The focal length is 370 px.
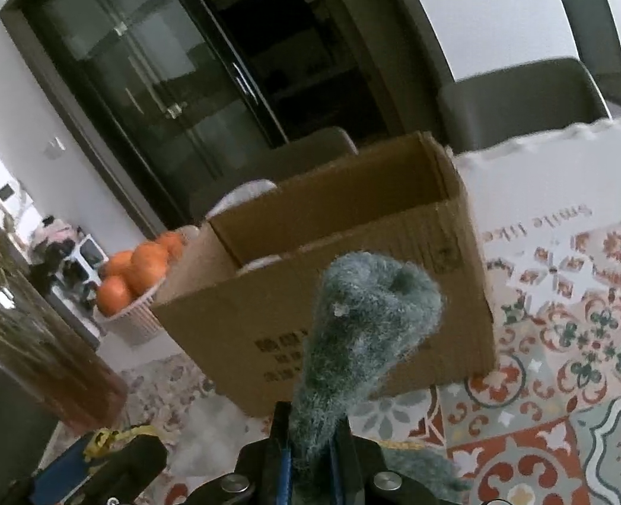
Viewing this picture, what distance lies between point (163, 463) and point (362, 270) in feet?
0.396

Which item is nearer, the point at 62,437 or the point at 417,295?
the point at 417,295

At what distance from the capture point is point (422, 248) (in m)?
0.195

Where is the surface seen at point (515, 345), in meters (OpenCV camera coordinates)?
(0.168, 0.069, 0.258)

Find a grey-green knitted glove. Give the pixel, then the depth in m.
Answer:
(361, 335), 0.088 m

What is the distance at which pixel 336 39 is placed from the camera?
1.382 m

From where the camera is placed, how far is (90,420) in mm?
408

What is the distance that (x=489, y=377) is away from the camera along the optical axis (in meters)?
0.248

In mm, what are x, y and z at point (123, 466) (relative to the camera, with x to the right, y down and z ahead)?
(-74, 80, 111)

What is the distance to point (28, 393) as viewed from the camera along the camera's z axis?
1.209ft

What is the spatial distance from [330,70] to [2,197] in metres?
1.794

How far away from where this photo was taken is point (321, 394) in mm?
90

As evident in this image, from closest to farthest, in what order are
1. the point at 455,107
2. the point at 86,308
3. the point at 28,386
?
the point at 28,386 → the point at 455,107 → the point at 86,308

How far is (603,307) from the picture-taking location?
237mm

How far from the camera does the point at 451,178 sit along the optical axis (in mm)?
226

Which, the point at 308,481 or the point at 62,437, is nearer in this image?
the point at 308,481

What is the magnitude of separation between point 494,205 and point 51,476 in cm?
50.9

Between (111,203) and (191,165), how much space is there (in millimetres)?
463
